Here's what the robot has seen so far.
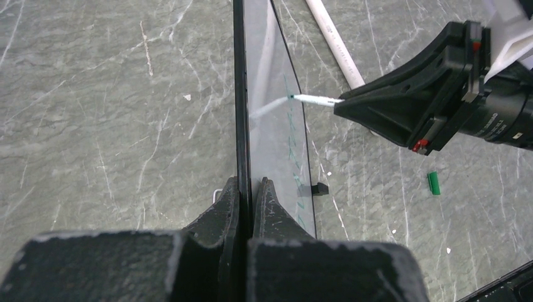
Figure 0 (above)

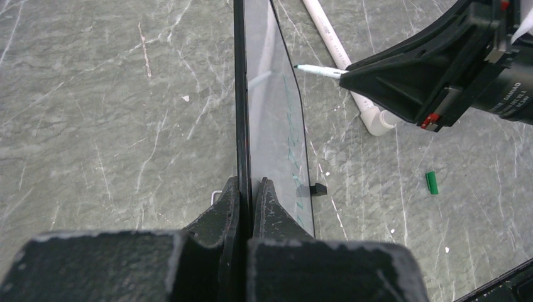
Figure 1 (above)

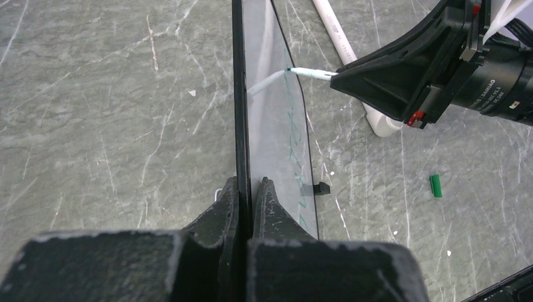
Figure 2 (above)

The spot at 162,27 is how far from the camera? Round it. Looks like 45 centimeters.
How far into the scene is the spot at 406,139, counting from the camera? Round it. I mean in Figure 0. The depth is 26 centimeters.
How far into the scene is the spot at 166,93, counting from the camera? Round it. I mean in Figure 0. 42 centimeters or so.
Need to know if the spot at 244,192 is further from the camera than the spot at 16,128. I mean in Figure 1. No.
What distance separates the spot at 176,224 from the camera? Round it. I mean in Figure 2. The camera is 37 centimeters from the spot at 176,224.
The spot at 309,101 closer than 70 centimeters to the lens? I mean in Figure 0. Yes.
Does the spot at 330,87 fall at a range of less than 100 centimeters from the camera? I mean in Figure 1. Yes.
